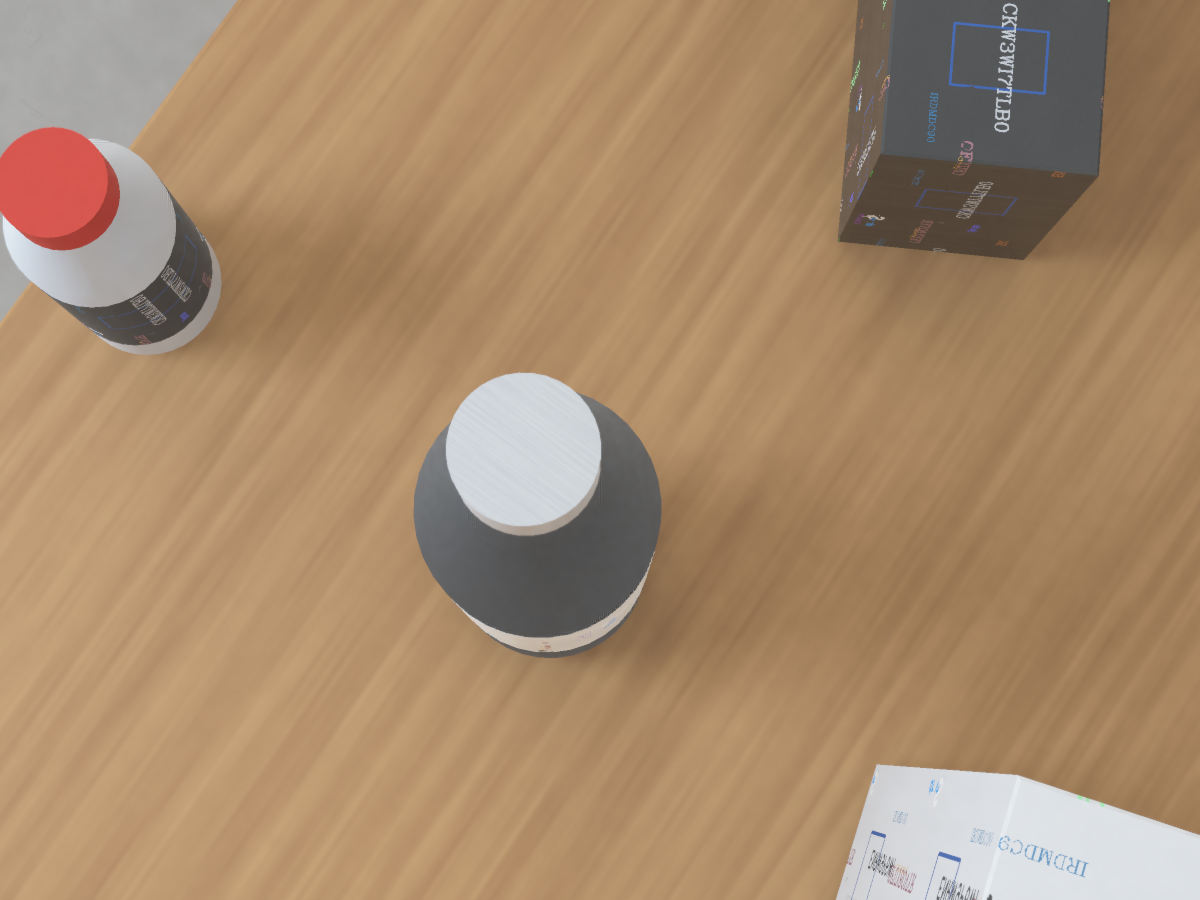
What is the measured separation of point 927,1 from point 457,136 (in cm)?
16.6

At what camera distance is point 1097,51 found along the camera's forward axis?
1.714 feet

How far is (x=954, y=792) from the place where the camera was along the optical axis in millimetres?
449

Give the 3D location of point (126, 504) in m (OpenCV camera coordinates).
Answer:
(-0.149, 0.017, 0.596)

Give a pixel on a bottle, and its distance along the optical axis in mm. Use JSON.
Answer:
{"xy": [538, 515], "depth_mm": 364}

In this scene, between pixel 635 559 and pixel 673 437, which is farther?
pixel 673 437

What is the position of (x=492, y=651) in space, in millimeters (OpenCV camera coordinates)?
(-33, 63, 589)

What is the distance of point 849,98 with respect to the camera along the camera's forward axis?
61.7cm

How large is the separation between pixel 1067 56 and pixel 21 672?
36.2 cm

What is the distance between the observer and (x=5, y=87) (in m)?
1.385

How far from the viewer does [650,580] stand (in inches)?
23.35

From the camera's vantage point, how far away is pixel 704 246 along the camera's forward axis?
0.610 metres

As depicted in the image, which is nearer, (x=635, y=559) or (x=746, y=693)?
(x=635, y=559)

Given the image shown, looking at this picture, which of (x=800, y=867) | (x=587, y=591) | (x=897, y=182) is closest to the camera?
(x=587, y=591)

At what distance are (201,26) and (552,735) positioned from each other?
942mm

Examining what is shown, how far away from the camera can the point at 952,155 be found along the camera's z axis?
1.699 ft

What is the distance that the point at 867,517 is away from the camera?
23.48 inches

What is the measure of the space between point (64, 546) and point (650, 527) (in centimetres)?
23.1
